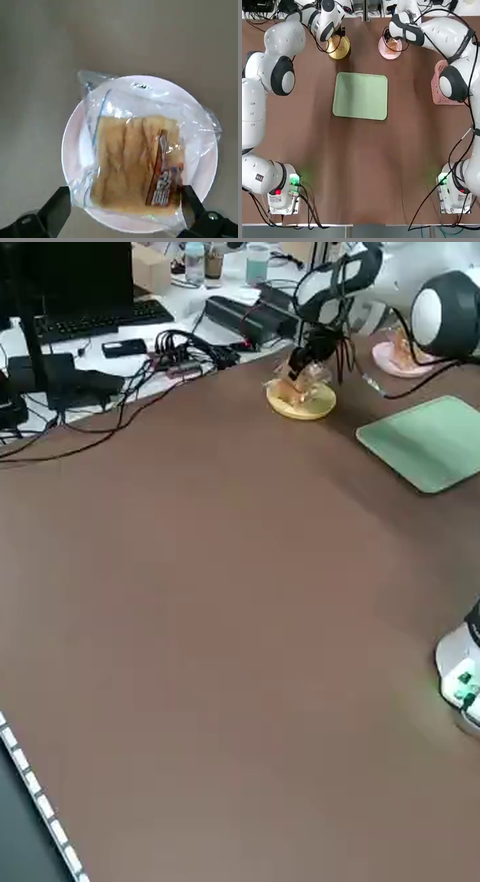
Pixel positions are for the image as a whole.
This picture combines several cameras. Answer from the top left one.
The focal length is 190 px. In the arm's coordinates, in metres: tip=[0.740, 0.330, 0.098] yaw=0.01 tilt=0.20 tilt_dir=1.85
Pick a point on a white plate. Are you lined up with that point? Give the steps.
White plate: at (75, 144)
Spot straight below the gripper: (128, 184)
Gap right in the image: about -0.075 m
Gap up in the image: about 0.030 m
Image right, in the arm's axes = (cos(yaw), sin(yaw)) = (cos(0.01), sin(0.01)) = (1.000, 0.010)
Image up, in the arm's axes = (-sin(yaw), cos(yaw)) = (-0.010, 1.000)
Move = gap right * image right + gap up * image up = -0.075 * (1.000, 0.010) + 0.030 * (-0.010, 1.000) = (-0.075, 0.029) m
Target = tip + move = (0.740, 0.330) + (-0.075, 0.029) = (0.665, 0.359) m
Length of the move = sqrt((-0.075)^2 + 0.029^2) = 0.080 m
Lined up (within 0.02 m)? 0.080 >= 0.02, so no
